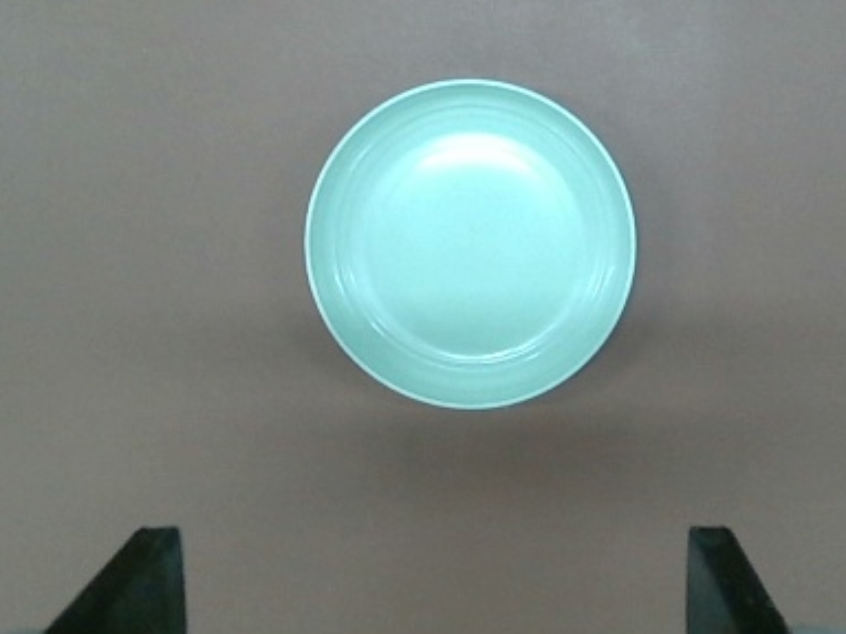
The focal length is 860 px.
[INFO] remaining fingertip advance to the green plate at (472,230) (m): 0.37
